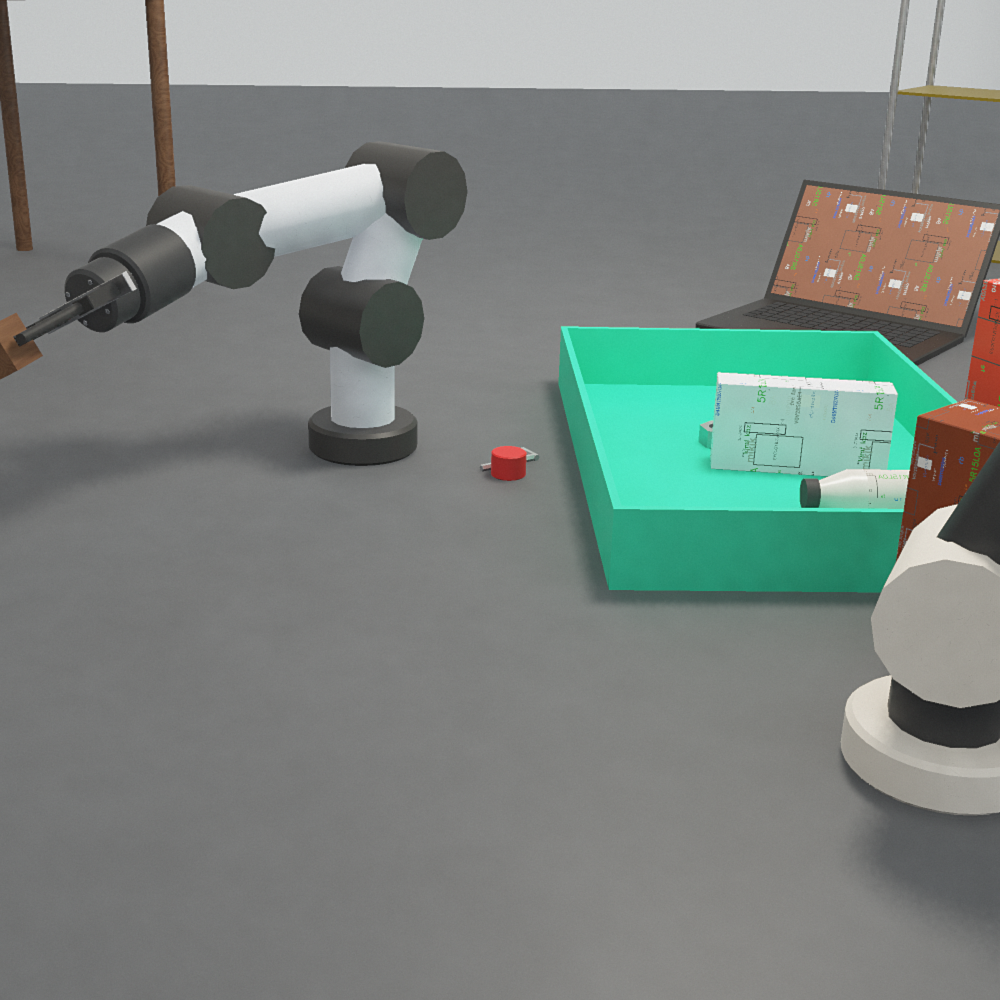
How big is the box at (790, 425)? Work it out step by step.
Physical size ≈ 18.2 cm
Edge pixels: (713, 421), (891, 431)
Apparent size = sqrt((891 - 713)^2 + (431 - 421)^2) = 178 px
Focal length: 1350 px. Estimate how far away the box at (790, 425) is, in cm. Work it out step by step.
Depth = focal length * physical size / apparent size = 1350 * 18.2 / 178 = 138.0 cm
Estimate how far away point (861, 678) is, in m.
1.02
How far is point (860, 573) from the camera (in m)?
1.16
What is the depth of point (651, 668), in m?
1.03
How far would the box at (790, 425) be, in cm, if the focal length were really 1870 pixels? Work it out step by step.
Depth = focal length * physical size / apparent size = 1870 * 18.2 / 178 = 191.2 cm
